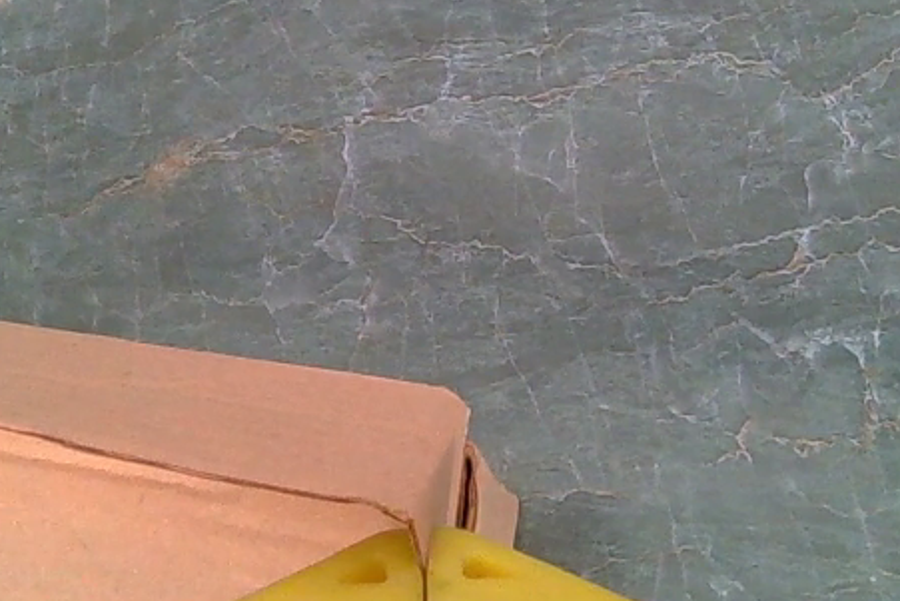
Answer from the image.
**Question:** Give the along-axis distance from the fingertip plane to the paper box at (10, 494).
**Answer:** 18 mm

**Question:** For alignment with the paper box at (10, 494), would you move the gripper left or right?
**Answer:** Left

